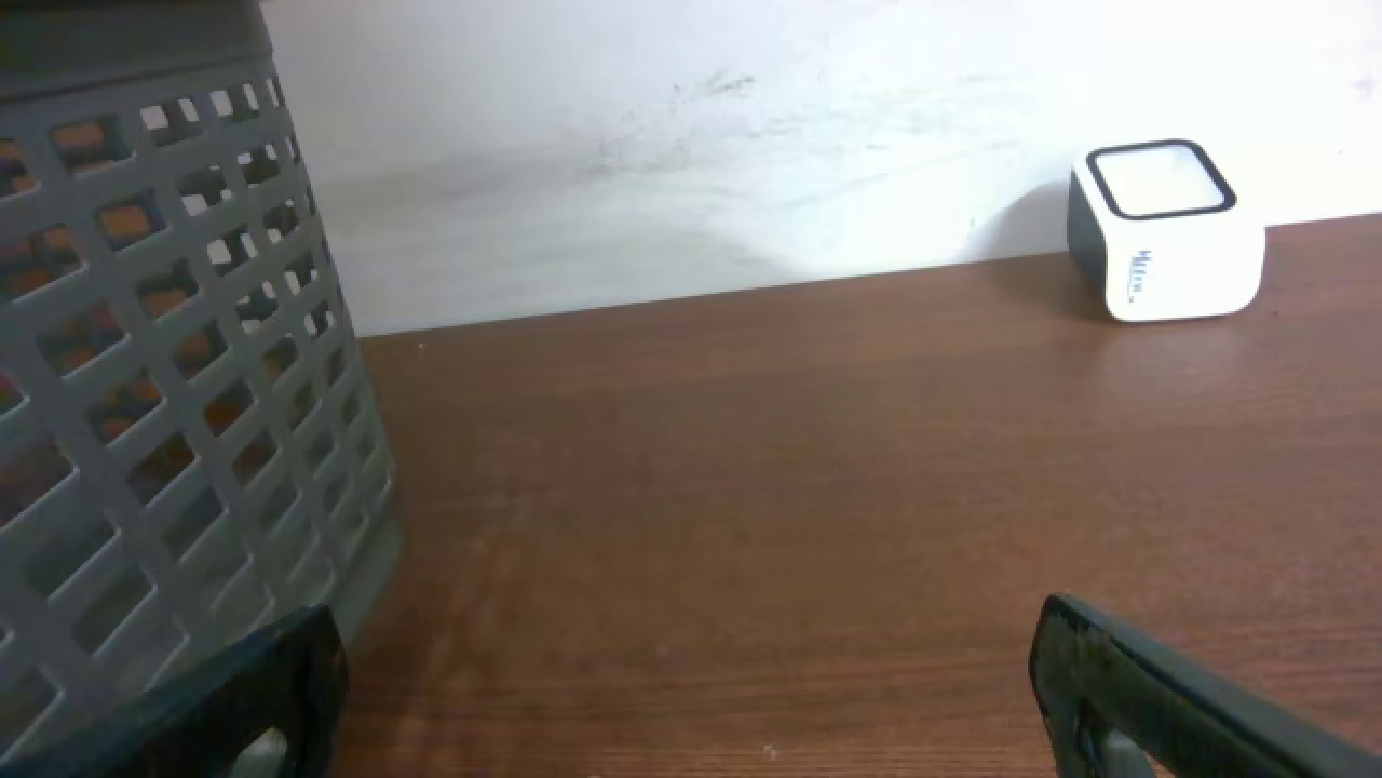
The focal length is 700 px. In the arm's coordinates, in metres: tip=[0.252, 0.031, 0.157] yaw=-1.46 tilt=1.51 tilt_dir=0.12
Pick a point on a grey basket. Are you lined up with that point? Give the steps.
Grey basket: at (199, 463)
Spot straight below the gripper: below the picture
Error right in the picture ~ -0.172 m
Error up in the picture ~ 0.121 m
Picture right, in the arm's axes = (cos(yaw), sin(yaw)) = (cos(-1.46), sin(-1.46)) = (0.111, -0.994)
Picture up, in the arm's axes = (-sin(yaw), cos(yaw)) = (0.994, 0.111)
Move = error right * picture right + error up * picture up = -0.172 * (0.111, -0.994) + 0.121 * (0.994, 0.111) = (0.101, 0.184) m
Target = tip + move = (0.252, 0.031) + (0.101, 0.184) = (0.353, 0.215) m
Length of the move = sqrt(0.101**2 + 0.184**2) = 0.210 m
Lined up (within 0.02 m)? 0.210 >= 0.02, so no
